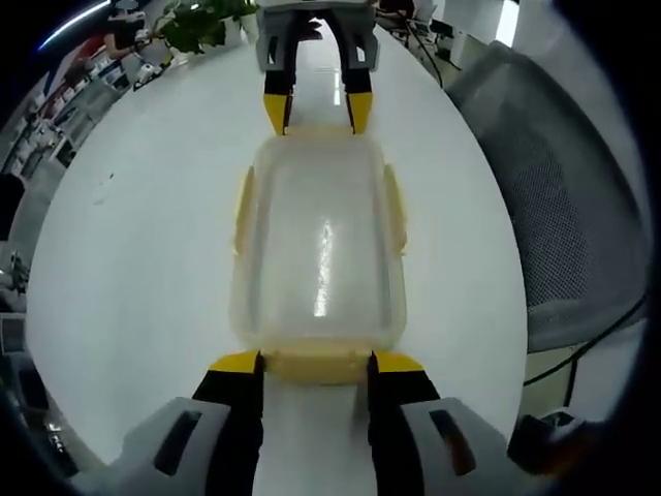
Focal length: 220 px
(1) How far does the camera sit from the container at <320, 300>?
Solution: The picture puts the container at <320, 300> at a depth of 15 centimetres.
(2) What's the container at <320, 300>'s width?
Solution: For the container at <320, 300>, the width is 13 centimetres.
